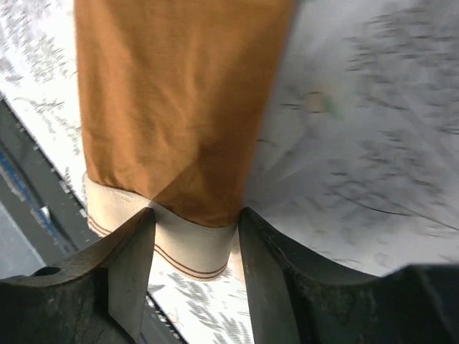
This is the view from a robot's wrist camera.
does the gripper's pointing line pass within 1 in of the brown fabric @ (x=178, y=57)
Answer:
No
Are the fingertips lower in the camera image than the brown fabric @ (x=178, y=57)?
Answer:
Yes
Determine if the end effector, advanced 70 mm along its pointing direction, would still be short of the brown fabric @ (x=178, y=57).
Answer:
No
